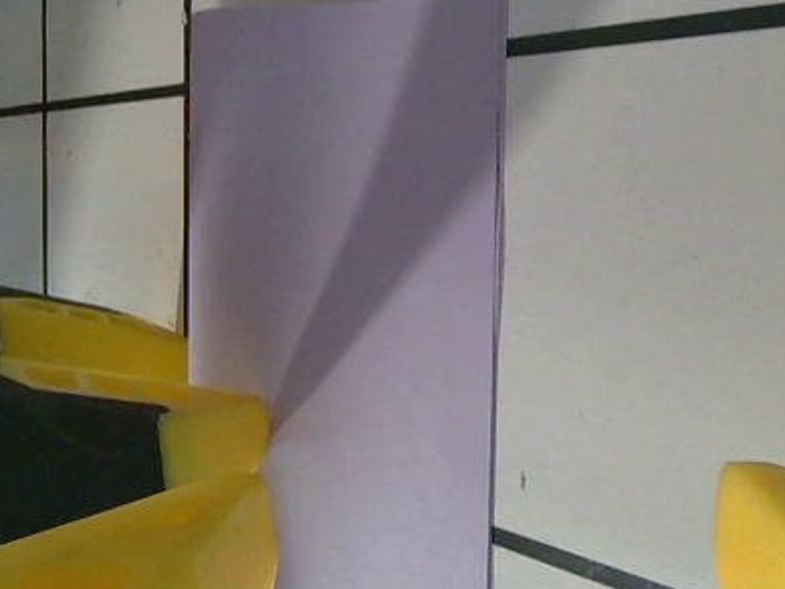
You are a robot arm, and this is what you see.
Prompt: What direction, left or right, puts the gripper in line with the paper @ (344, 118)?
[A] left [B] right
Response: [A] left

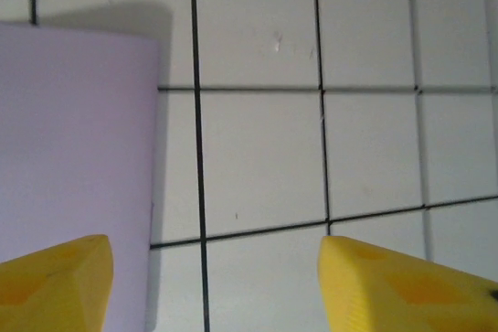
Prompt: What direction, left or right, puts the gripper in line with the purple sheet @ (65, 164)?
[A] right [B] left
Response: [B] left

